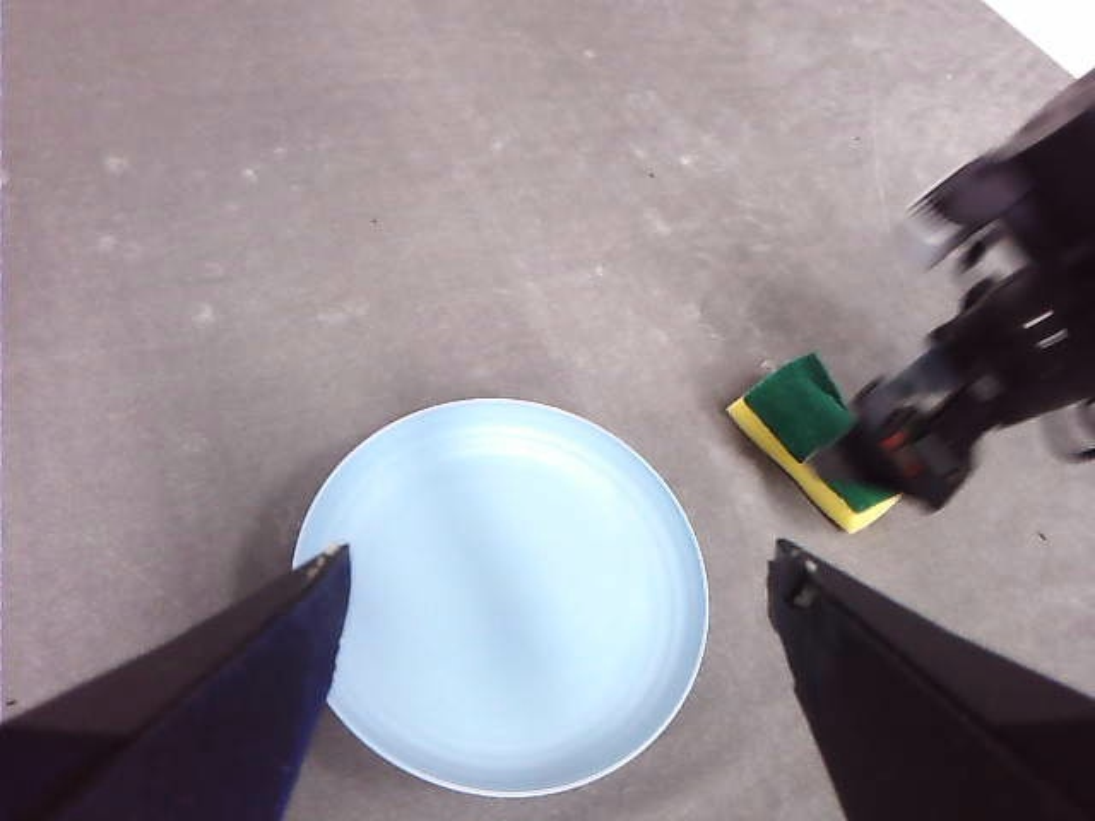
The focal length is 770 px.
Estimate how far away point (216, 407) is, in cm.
42.7
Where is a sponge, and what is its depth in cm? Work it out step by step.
Position in the image: (793, 414)
Edge pixels: (767, 377), (867, 526)
Span in pixels = sqrt((867 - 767)^2 + (526 - 377)^2) = 179 px
Real span: about 10.5 cm
Distance from the camera = focal length * real span / span in pixels = 770 * 10.5 / 179 = 45.2 cm
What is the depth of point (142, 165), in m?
0.52
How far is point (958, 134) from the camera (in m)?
0.78
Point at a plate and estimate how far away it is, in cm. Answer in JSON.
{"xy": [526, 628], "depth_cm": 38.6}
